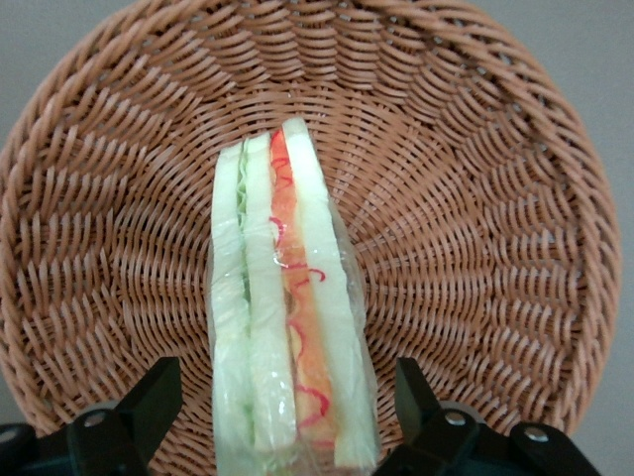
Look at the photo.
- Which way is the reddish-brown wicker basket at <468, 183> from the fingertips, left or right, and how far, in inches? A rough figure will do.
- 4 in right
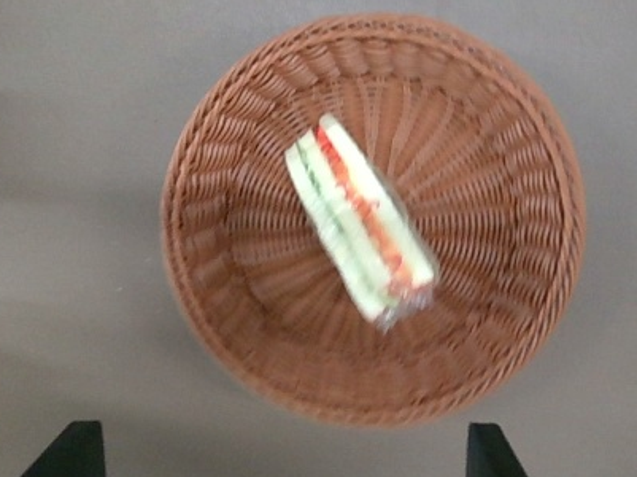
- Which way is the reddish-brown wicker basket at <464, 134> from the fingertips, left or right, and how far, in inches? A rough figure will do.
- 4 in right
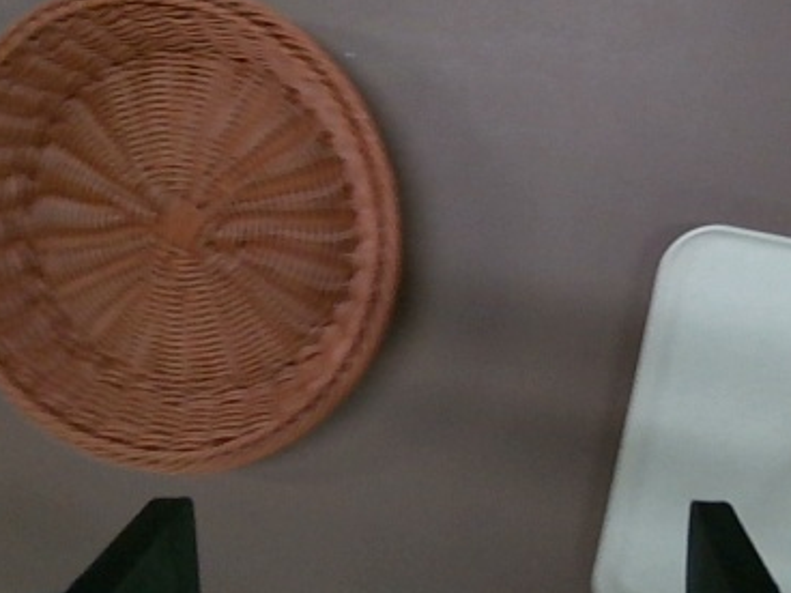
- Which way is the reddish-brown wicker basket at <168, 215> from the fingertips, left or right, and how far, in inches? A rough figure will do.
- 8 in left
